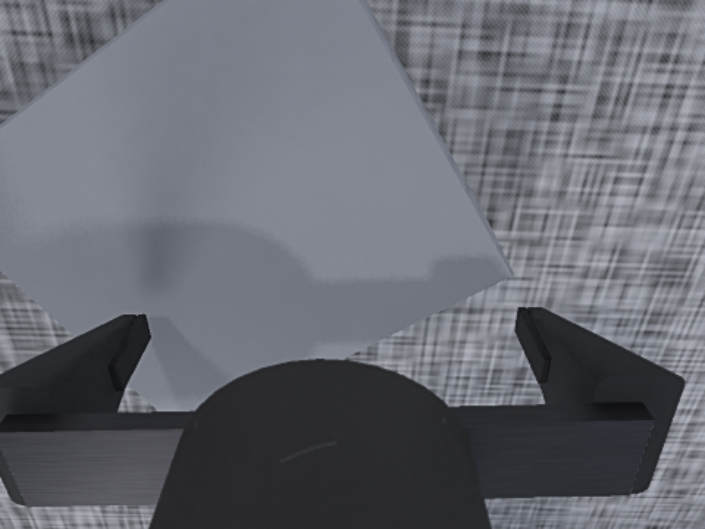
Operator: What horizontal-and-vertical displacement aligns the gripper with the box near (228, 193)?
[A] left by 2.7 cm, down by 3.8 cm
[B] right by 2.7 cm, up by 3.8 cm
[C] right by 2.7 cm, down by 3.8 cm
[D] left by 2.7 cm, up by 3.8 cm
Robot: D
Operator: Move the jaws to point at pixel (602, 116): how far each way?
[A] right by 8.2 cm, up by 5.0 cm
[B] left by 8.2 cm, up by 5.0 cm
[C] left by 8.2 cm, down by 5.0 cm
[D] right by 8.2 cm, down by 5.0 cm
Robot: A
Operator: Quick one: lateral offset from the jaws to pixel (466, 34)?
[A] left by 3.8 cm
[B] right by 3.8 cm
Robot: B
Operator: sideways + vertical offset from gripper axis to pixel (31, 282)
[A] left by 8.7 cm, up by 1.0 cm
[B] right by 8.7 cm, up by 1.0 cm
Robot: A
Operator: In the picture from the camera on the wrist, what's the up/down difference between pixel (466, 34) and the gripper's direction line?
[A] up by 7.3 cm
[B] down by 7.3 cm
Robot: A
